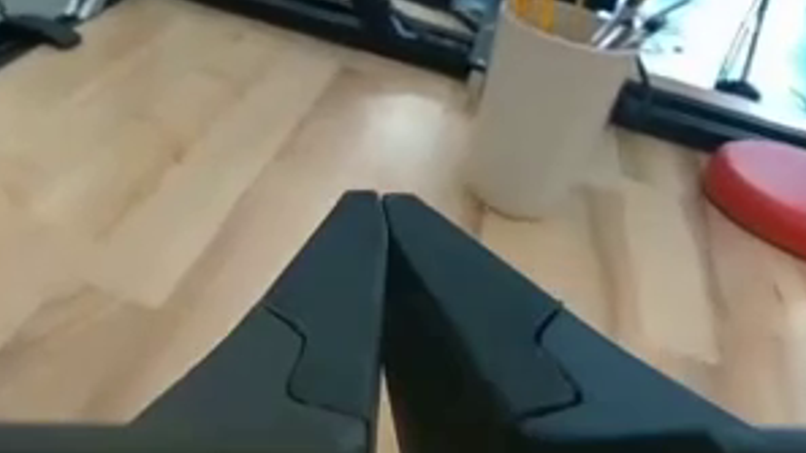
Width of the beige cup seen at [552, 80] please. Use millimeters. 73 mm.
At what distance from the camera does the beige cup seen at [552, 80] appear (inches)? 19.7 in.
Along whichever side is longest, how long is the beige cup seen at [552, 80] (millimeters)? 135 mm.
